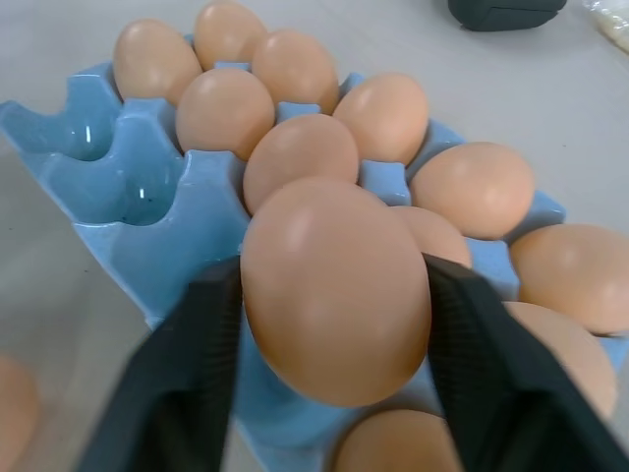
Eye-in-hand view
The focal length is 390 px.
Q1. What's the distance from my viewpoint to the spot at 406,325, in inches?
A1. 3.1in

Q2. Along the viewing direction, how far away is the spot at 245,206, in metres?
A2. 0.141m

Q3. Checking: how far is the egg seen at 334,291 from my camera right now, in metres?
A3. 0.077m

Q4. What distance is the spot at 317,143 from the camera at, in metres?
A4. 0.132m

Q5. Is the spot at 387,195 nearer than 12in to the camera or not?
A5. yes

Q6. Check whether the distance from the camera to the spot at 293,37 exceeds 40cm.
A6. no

